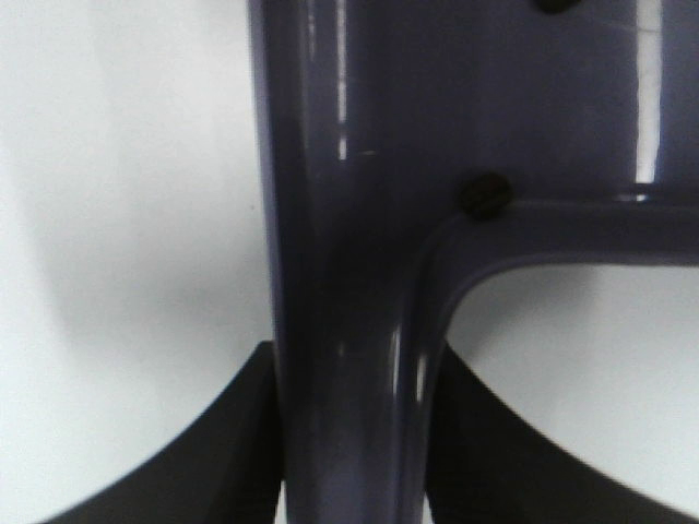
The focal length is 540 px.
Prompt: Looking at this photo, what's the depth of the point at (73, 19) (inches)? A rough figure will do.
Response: The camera is 4 in from the point at (73, 19).

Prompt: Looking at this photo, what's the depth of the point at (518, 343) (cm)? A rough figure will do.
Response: About 13 cm from the camera.

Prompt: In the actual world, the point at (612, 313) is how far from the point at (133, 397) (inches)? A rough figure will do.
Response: Straight line: 5 in.

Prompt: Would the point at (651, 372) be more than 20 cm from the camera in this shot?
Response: no

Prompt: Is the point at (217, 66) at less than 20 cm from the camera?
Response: yes

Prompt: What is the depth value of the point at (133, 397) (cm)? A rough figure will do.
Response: I'd estimate 14 cm.

